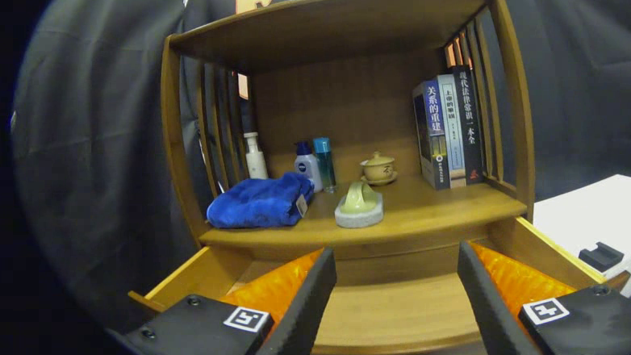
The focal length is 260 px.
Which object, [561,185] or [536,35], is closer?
[536,35]

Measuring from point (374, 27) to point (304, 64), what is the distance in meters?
0.286

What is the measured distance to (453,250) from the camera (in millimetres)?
449

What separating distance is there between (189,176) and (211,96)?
21.5cm

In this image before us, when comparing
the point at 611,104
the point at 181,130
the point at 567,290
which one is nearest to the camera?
the point at 567,290

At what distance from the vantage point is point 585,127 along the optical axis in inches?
28.05

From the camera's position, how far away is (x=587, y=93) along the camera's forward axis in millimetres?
669

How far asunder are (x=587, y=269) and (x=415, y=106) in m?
0.544

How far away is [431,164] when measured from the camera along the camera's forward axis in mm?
518

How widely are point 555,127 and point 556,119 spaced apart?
0.048m

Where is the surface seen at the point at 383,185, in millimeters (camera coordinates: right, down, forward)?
(166, 23, 638)

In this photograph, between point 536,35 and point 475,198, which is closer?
point 475,198

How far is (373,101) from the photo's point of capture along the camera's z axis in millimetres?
680

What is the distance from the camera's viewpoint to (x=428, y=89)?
459mm

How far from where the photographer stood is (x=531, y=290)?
7.0 centimetres

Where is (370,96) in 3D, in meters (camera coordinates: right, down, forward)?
(0.144, -0.253, 0.678)

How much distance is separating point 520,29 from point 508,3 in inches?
6.75

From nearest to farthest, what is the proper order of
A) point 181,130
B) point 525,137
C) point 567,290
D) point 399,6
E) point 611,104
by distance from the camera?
1. point 567,290
2. point 525,137
3. point 399,6
4. point 181,130
5. point 611,104

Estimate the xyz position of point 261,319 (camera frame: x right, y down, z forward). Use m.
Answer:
(-0.023, 0.057, 0.080)

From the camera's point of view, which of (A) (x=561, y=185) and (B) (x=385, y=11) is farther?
(A) (x=561, y=185)

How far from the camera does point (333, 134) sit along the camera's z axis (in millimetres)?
728

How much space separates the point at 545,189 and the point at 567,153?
227 mm

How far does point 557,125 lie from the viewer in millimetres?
780
